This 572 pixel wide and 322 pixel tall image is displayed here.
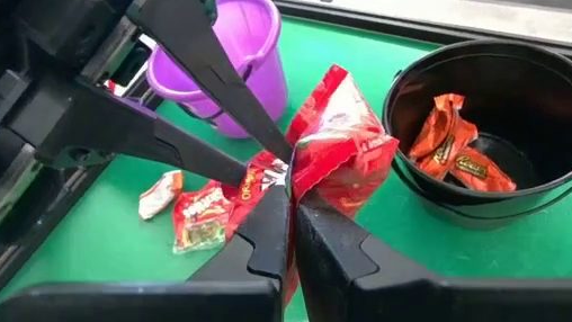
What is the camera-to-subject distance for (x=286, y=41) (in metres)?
0.571

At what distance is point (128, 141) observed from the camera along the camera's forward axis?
124mm

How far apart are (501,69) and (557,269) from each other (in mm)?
174

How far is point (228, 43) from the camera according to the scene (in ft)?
1.615

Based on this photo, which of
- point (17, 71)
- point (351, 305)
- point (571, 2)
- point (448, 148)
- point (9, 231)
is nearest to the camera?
point (351, 305)

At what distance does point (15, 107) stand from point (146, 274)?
37.1cm

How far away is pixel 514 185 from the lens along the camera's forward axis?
1.103 feet

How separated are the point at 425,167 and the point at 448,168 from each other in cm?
2.3

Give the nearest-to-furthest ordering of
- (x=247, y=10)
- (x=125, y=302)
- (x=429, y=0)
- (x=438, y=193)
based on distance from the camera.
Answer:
1. (x=125, y=302)
2. (x=438, y=193)
3. (x=247, y=10)
4. (x=429, y=0)

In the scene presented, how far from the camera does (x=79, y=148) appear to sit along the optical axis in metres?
0.122

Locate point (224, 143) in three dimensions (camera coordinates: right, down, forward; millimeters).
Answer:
(-85, -24, 501)

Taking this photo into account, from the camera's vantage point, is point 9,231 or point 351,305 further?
point 9,231

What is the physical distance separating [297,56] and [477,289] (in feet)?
1.756

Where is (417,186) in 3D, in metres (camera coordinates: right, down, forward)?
(0.108, 0.021, 0.313)

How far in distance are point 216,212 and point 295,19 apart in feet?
1.131

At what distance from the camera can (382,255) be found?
6.8 centimetres

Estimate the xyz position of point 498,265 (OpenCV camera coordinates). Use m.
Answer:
(0.185, 0.091, 0.334)

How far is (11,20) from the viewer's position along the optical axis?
101 millimetres

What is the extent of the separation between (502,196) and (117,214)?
0.453 meters

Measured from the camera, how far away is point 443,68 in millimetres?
337

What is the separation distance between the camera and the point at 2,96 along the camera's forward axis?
110mm

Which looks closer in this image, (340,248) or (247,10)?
(340,248)

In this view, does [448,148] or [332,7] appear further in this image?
[332,7]
